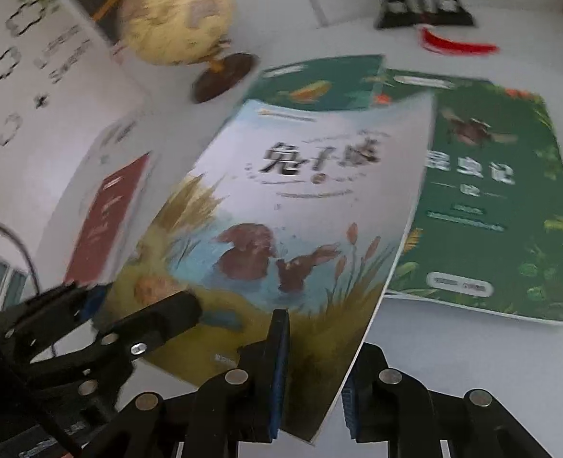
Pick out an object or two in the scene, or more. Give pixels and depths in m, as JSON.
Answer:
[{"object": "dark green insect book", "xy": [491, 202], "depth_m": 0.155}]

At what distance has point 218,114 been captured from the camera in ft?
1.36

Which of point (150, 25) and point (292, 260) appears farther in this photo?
point (150, 25)

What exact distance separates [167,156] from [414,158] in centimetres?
37.7

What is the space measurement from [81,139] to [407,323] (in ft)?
6.31

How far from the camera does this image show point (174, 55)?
14.83 inches

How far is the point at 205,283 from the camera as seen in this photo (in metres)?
0.15

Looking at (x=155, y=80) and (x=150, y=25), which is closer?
(x=150, y=25)

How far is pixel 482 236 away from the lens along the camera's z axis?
14.8cm

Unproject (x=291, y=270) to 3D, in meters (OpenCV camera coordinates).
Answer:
(0.005, 0.019, 0.138)

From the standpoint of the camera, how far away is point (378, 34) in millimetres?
357

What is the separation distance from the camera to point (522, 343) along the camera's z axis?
0.390 feet

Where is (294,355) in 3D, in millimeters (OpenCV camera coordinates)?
(5, 52, 115)

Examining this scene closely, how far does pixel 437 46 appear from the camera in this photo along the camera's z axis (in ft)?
0.93

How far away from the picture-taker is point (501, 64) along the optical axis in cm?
22.7

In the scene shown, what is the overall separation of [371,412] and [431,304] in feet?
0.39

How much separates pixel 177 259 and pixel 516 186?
0.22 metres

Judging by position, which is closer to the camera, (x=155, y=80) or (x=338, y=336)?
(x=338, y=336)
